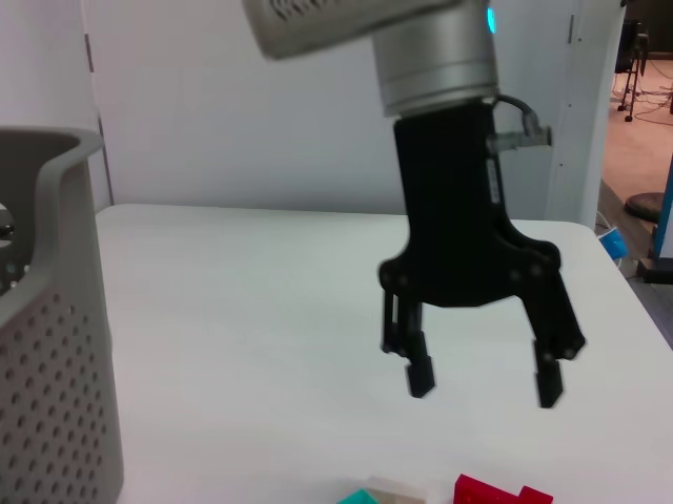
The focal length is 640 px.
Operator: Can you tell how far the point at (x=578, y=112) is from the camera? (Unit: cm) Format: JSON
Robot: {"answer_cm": 154.9}
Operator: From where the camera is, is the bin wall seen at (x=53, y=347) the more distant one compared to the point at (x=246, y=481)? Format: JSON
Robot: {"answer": false}
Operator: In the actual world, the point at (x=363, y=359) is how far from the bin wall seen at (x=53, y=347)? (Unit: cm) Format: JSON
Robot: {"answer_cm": 25.5}
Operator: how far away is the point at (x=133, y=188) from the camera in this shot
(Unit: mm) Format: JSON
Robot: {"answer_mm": 815}
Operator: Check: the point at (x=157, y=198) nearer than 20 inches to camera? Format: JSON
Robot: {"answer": false}
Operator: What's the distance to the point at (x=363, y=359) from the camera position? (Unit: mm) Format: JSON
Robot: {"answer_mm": 470}
